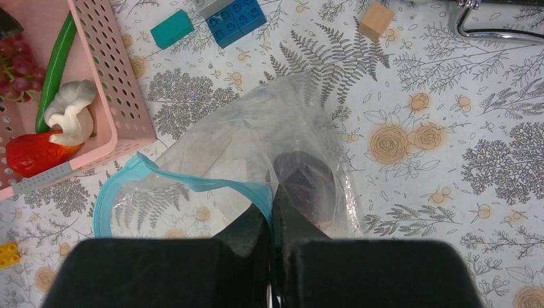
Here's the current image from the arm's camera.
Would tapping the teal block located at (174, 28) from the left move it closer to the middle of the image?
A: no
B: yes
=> B: yes
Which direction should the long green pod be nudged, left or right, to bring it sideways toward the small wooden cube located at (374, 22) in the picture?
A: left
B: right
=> B: right
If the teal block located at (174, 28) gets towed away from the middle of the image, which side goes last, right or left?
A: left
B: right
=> B: right
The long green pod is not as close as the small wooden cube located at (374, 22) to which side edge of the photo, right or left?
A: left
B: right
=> B: right
